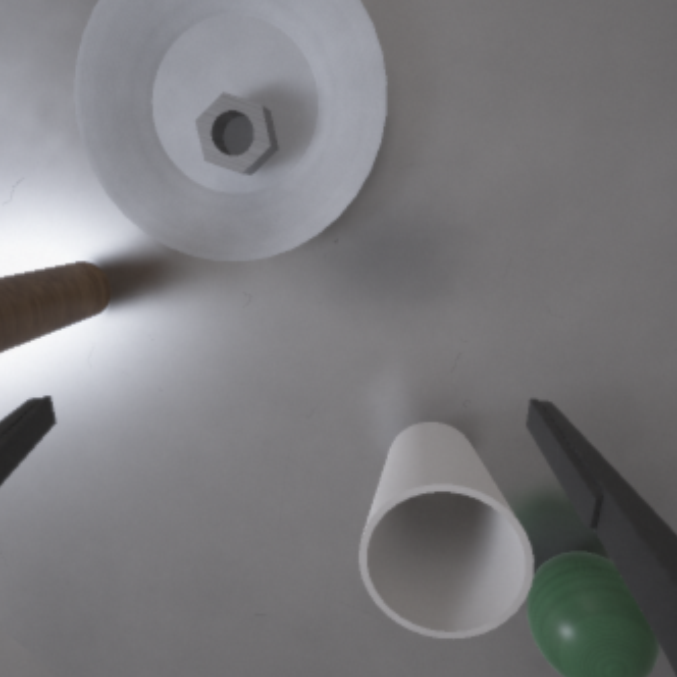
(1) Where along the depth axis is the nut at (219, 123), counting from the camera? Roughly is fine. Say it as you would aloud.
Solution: twenty-three centimetres
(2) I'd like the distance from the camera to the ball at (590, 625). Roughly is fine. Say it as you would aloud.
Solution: twenty-four centimetres
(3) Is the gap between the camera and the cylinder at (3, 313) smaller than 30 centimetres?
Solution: yep
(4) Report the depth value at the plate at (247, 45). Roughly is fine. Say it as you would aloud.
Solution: twenty-three centimetres
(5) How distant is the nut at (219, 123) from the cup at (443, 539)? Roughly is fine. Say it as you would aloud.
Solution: twenty-two centimetres
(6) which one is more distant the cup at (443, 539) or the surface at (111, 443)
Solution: the surface at (111, 443)
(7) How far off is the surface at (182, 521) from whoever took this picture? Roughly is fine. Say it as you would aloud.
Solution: thirty-one centimetres
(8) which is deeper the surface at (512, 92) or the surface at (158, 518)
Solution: the surface at (158, 518)
